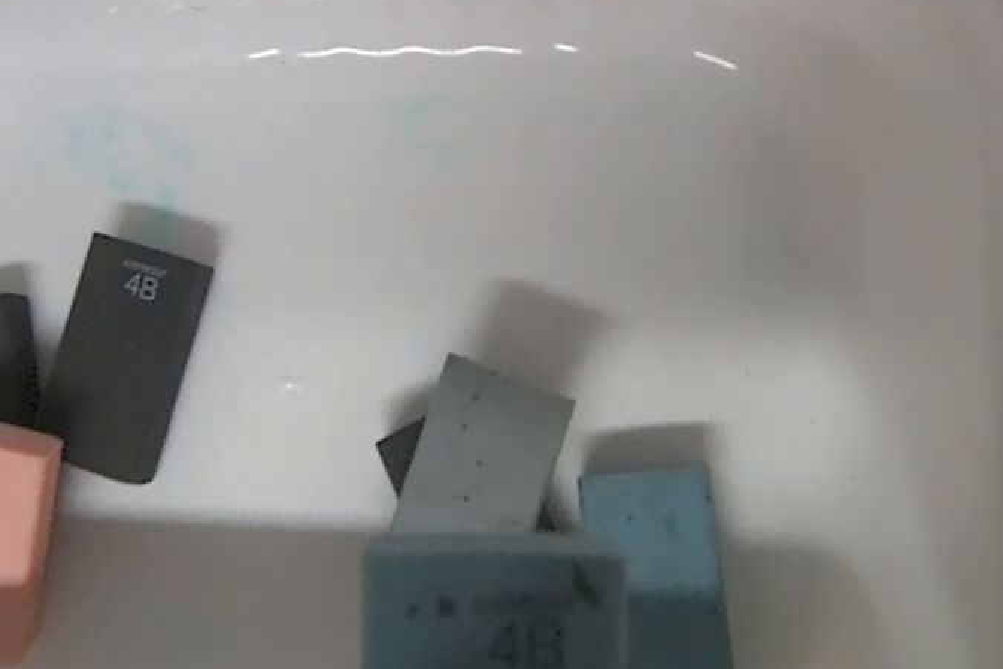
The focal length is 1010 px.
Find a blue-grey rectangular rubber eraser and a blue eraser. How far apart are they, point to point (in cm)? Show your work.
Blue-grey rectangular rubber eraser: at (481, 465), depth ~ 18.3 cm
Blue eraser: at (650, 508), depth ~ 18.7 cm
Difference across the image ~ 3.2 cm
Depth difference = 18.7 - 18.3 = 0.4 cm
Distance = sqrt(difference across the image**2 + depth difference**2) = sqrt(3.2**2 + 0.4**2) = 3.2 cm
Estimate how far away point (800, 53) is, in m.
0.187
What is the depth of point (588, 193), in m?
0.206
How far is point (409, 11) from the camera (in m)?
0.203
